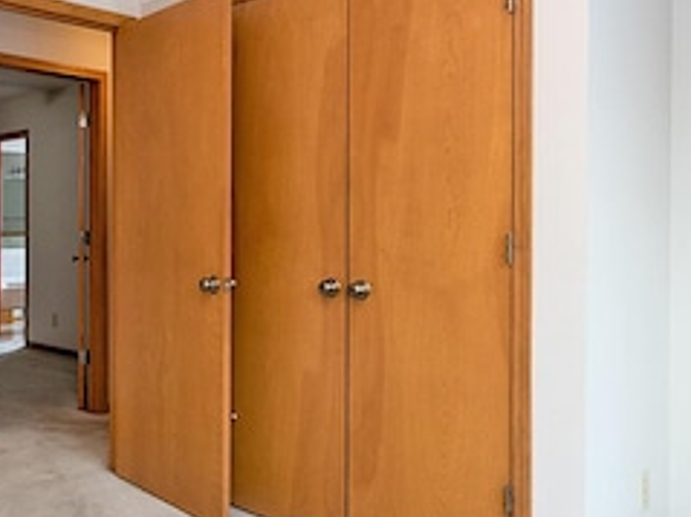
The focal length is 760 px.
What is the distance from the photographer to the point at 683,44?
282 cm

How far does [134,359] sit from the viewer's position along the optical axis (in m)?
3.21

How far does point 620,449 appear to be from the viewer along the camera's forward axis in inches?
98.9

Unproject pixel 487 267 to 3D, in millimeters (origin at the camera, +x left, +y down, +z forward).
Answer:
(-390, 22, 2437)

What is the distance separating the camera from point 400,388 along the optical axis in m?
2.62

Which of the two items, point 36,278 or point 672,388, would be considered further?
point 36,278

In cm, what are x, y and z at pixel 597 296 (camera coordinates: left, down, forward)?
(-67, 10, 235)

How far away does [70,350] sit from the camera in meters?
6.43

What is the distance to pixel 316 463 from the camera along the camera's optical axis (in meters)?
2.84

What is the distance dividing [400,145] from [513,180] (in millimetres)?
394

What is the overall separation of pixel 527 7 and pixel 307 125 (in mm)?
845

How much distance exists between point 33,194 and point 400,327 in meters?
5.05

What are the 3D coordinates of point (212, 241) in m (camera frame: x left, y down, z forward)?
(0.52, -0.07, 2.84)

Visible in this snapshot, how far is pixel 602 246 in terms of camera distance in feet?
7.79

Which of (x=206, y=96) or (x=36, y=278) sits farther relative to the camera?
(x=36, y=278)

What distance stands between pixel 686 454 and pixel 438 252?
111cm

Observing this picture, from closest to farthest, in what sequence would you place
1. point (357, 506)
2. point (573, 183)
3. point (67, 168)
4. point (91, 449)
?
point (573, 183)
point (357, 506)
point (91, 449)
point (67, 168)

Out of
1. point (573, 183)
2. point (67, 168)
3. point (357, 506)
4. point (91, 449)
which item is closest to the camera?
point (573, 183)

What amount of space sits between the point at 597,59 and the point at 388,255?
2.74 ft

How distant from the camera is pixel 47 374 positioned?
5673 millimetres

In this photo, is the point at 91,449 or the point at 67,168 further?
the point at 67,168

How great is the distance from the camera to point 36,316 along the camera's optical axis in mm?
6634

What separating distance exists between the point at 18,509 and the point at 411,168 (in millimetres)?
2012
